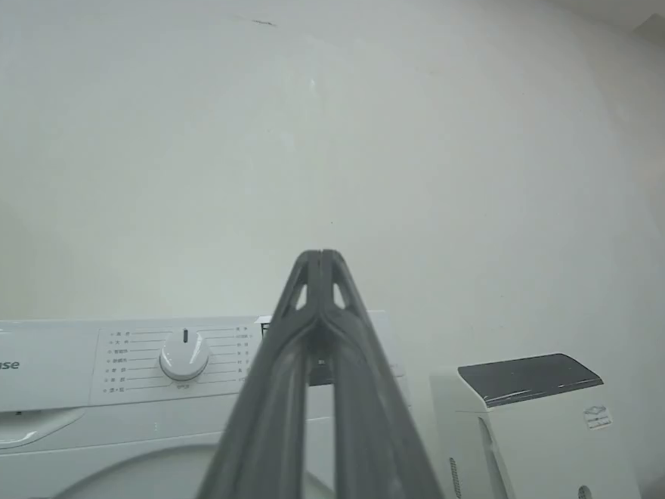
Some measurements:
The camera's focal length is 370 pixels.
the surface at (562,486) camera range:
72.3 centimeters
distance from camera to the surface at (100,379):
40.6 centimeters
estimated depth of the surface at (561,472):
73.3 centimeters
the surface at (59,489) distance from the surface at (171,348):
17.2 centimeters
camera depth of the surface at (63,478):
36.7 centimeters
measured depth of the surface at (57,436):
37.6 centimeters
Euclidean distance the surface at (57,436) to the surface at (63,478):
4.2 centimeters
